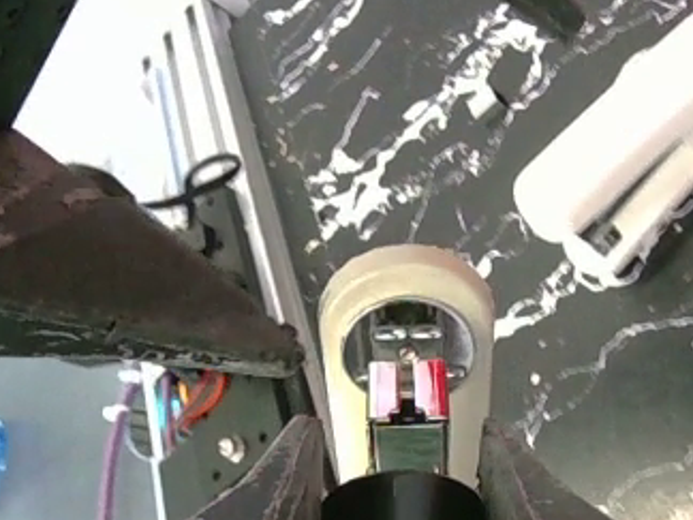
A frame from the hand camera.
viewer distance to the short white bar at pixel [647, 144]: 12 in
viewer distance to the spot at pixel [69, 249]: 6 in
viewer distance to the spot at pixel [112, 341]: 6 in
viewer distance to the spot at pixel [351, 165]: 19 in
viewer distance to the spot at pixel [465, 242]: 16 in
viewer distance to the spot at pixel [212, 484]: 18 in
